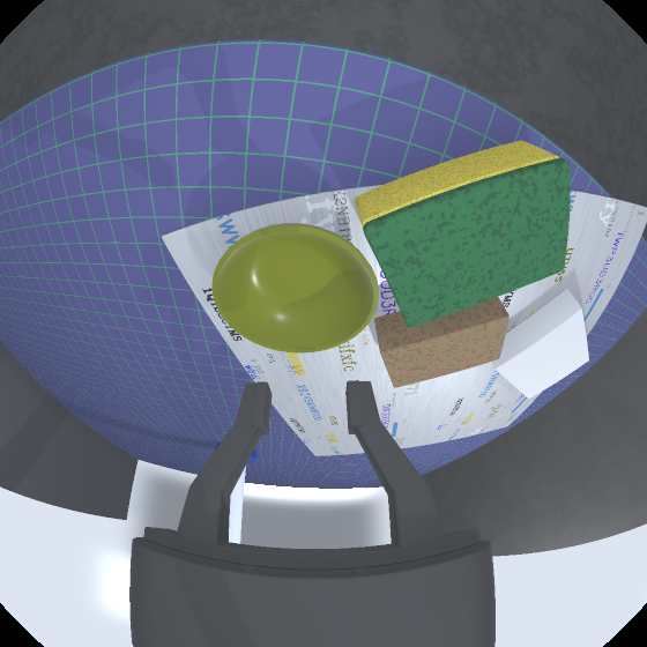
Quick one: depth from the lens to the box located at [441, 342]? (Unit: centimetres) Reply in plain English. In camera coordinates, the box located at [441, 342] has a depth of 17.1 centimetres.
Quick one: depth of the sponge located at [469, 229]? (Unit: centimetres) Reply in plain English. In camera coordinates, the sponge located at [469, 229] has a depth of 10.1 centimetres.
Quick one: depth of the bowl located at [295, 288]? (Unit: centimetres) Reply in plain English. In camera coordinates, the bowl located at [295, 288] has a depth of 17.5 centimetres.
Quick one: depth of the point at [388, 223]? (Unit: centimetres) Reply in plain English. In camera coordinates, the point at [388, 223] has a depth of 10.2 centimetres.
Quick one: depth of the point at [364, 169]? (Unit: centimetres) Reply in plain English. In camera coordinates, the point at [364, 169] has a depth of 12.2 centimetres.
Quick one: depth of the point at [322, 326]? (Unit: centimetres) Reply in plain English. In camera coordinates, the point at [322, 326] has a depth of 18.5 centimetres.
